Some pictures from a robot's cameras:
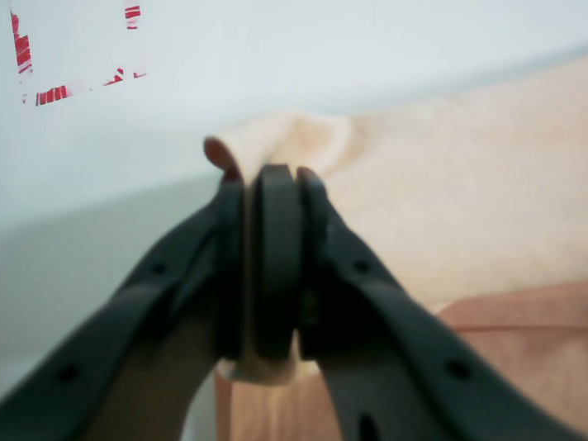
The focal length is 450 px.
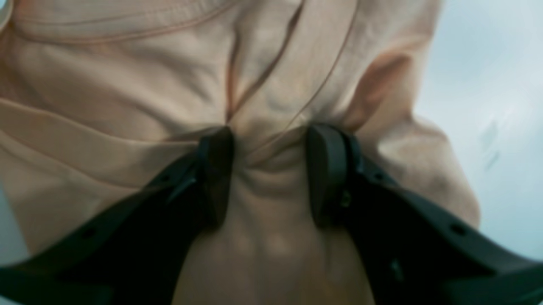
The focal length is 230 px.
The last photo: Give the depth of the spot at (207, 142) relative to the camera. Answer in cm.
Roughly 9 cm.

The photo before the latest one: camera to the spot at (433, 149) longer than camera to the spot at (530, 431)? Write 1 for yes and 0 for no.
1

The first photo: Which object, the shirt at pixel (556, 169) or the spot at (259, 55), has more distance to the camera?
That would be the spot at (259, 55).

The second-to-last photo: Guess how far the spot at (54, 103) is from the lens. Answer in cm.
24 cm or so.

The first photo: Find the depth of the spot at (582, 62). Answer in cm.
It's about 20 cm away.

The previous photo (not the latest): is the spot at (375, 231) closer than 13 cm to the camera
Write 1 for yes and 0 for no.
0

